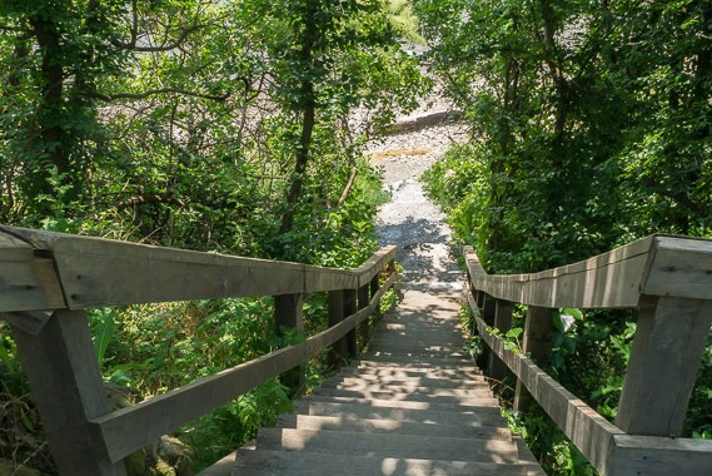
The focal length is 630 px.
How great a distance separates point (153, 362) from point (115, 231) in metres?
2.79

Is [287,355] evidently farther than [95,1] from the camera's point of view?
No

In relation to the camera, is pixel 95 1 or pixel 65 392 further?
pixel 95 1

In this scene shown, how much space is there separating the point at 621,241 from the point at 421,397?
220 centimetres

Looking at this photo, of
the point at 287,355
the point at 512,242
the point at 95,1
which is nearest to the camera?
the point at 287,355

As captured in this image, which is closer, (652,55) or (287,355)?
(287,355)

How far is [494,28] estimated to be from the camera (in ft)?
22.4

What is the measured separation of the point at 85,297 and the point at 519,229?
6059 millimetres

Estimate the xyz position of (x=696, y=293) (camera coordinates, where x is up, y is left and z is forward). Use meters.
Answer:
(-0.13, -0.77, 1.42)

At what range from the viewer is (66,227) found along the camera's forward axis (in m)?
4.62

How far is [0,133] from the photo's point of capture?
581cm

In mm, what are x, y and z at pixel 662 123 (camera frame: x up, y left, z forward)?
(910, -2438, 5032)

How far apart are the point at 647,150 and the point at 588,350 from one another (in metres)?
1.82

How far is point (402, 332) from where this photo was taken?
9.69 meters

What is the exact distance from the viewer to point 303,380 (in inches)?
197

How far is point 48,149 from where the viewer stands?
228 inches

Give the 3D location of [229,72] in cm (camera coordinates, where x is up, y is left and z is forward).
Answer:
(181, 138, 692)

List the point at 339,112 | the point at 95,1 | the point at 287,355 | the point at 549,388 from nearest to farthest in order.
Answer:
the point at 549,388 → the point at 287,355 → the point at 95,1 → the point at 339,112

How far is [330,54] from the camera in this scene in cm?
740

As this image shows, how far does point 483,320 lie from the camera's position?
7652 millimetres

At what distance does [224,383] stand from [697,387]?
307cm

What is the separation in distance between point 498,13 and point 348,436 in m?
5.10

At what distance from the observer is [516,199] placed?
27.0 ft
